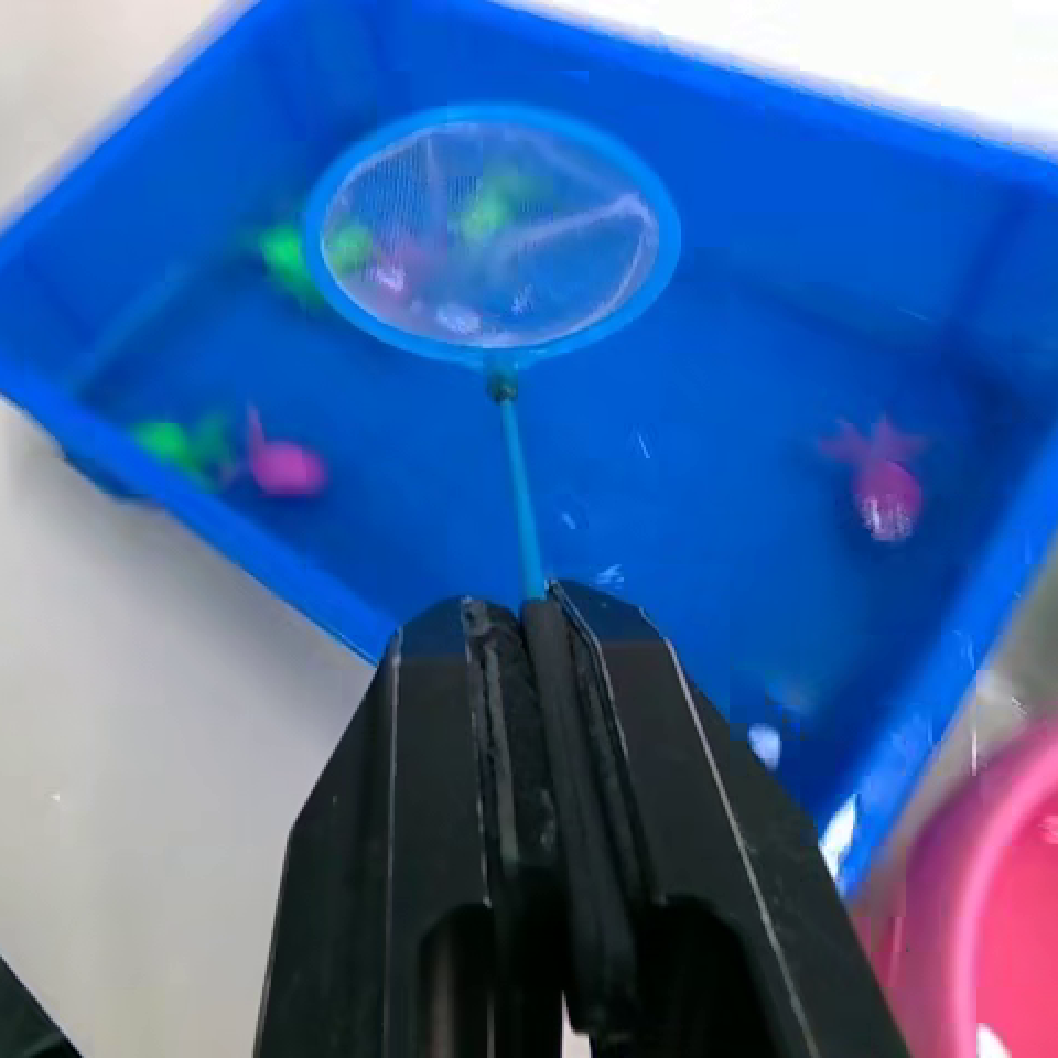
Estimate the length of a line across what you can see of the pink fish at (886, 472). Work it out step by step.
Physical span: about 2.2 cm
Edges: (851, 493), (915, 455)
Span in the image = sqrt((915 - 851)^2 + (493 - 455)^2) = 74 px
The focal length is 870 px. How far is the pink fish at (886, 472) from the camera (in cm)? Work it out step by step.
Depth = focal length * physical span / span in the image = 870 * 2.2 / 74 = 25.9 cm
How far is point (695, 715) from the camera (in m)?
0.066
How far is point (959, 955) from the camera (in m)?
0.148
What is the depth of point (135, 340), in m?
0.313
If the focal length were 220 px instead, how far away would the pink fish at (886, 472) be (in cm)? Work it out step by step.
Depth = focal length * physical span / span in the image = 220 * 2.2 / 74 = 6.5 cm
